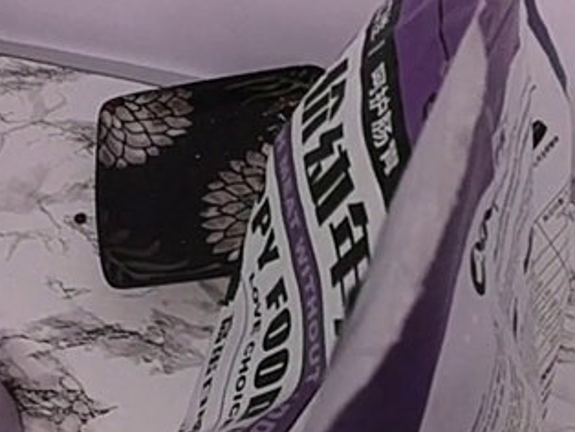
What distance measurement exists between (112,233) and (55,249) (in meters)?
0.054

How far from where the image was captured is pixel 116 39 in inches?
23.16

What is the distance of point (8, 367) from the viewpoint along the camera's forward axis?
38.0 centimetres

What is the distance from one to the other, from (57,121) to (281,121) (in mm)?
200

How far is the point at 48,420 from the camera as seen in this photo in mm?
357

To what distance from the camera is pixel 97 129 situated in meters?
0.485

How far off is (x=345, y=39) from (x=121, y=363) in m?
0.298

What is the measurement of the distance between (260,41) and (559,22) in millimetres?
247

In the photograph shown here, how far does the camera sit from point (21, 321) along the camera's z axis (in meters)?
0.402

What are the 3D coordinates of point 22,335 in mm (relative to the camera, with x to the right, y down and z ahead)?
(-179, 79, 395)

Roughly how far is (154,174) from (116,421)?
0.629ft

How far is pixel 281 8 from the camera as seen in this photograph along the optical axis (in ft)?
1.621

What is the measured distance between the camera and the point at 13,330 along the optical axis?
39.8 centimetres

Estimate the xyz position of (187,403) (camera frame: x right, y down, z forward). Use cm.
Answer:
(-6.0, 11.2, 36.3)

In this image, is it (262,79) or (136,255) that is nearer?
(136,255)

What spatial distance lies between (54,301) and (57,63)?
0.288 meters

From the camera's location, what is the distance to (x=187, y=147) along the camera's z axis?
19.26 inches

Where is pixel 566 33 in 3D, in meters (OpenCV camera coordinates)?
(0.196, -0.132, 0.406)

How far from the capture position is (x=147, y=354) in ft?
1.266
